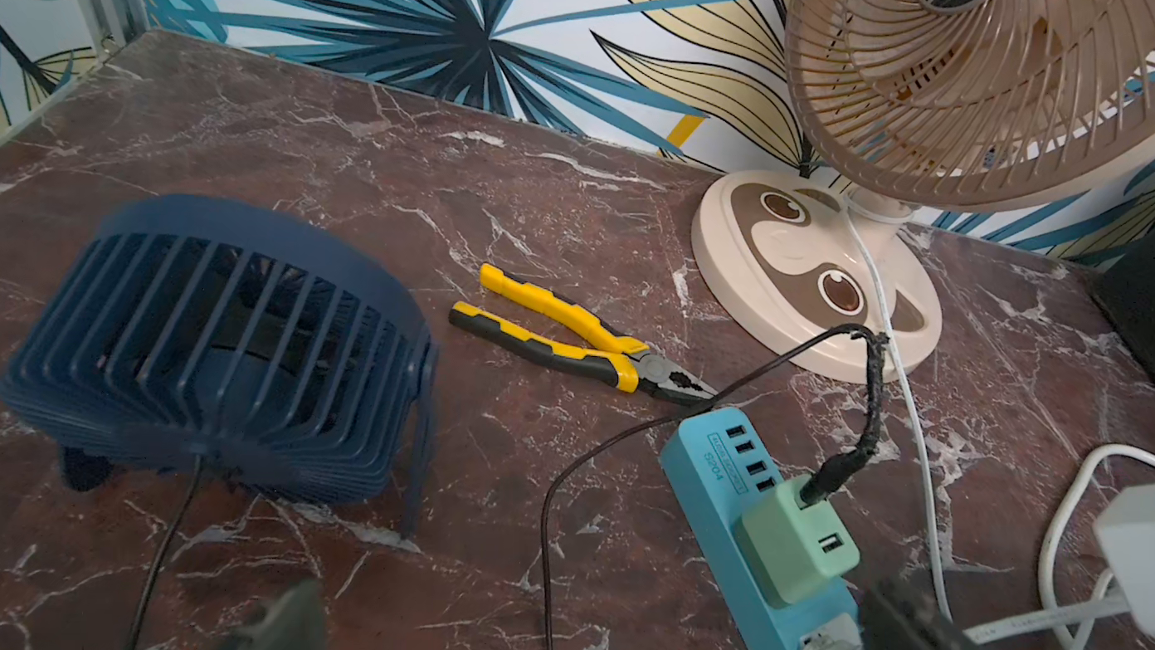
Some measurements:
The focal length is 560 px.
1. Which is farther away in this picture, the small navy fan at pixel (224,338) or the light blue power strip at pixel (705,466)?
the light blue power strip
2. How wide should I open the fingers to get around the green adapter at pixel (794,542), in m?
0.048m
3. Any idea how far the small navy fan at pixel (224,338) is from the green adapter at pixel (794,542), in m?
0.237m
